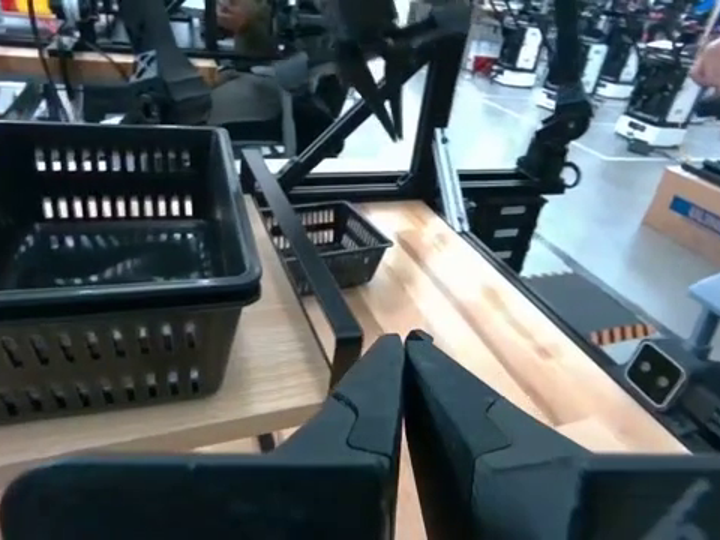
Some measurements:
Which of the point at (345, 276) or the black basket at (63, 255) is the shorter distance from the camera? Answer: black basket at (63, 255)
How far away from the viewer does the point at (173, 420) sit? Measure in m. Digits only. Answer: 0.171
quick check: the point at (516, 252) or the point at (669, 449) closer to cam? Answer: point at (669, 449)
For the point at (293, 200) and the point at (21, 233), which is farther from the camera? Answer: point at (293, 200)
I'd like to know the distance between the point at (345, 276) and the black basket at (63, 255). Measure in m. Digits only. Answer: 0.296
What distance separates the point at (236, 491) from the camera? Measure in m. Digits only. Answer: 0.034
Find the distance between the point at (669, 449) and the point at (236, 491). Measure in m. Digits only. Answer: 0.449
